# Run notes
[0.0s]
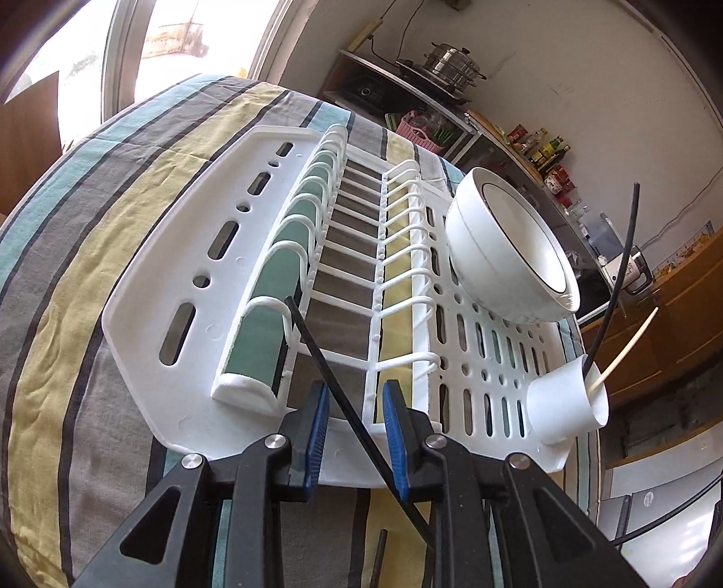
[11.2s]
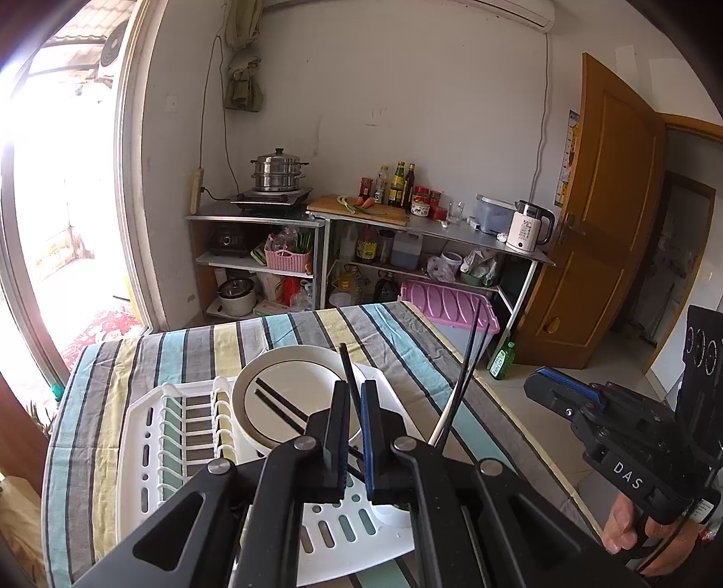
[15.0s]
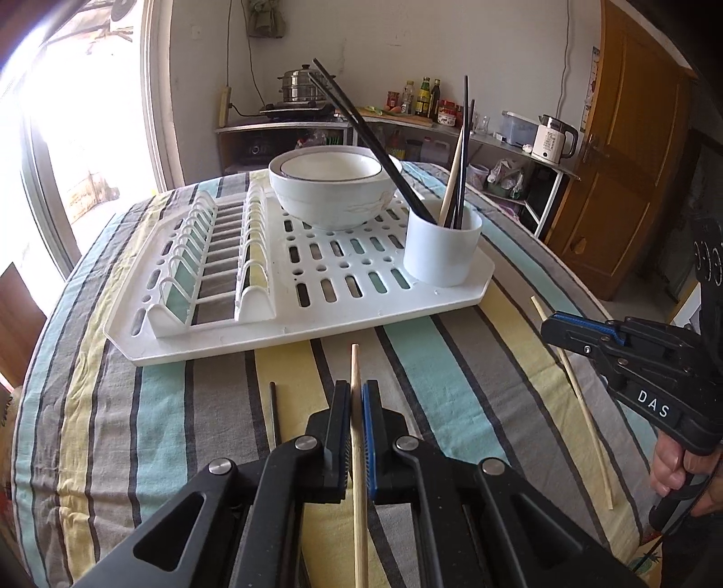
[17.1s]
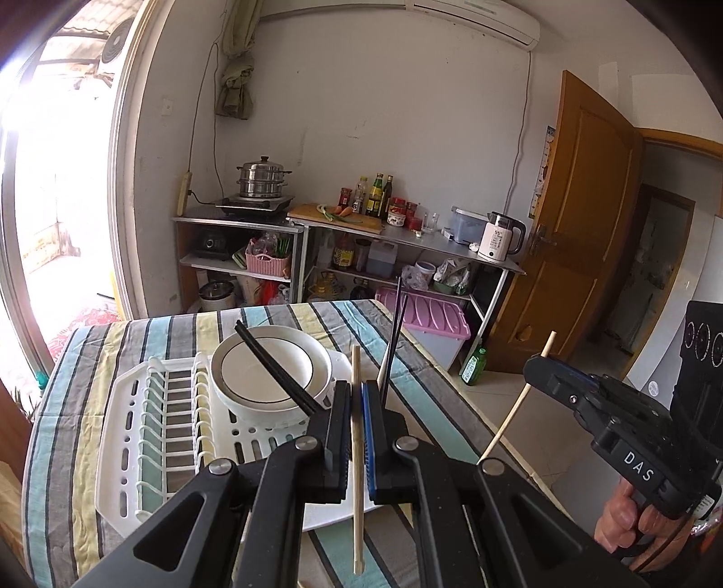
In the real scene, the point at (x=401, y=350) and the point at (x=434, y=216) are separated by 115 centimeters, point to point.
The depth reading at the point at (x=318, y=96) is 124 centimeters.
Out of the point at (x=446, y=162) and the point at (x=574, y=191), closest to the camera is the point at (x=574, y=191).
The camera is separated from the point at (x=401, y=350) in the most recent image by 54 centimeters.
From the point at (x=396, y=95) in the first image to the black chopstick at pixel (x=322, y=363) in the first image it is 139 centimeters.
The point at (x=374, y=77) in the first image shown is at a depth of 98 centimeters.
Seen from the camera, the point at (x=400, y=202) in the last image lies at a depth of 149 centimeters.
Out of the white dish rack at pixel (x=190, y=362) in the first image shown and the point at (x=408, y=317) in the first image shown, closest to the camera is the white dish rack at pixel (x=190, y=362) in the first image shown.
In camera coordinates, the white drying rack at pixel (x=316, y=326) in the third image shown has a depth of 21 centimeters.
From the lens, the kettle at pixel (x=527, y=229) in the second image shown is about 105 centimeters away.
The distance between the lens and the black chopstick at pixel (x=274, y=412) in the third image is 17 centimeters.
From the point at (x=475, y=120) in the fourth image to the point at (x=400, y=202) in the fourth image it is 73 centimeters.
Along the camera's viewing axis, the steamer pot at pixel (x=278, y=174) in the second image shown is 118 centimeters out.
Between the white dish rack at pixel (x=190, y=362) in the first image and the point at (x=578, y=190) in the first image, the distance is 173 centimeters.
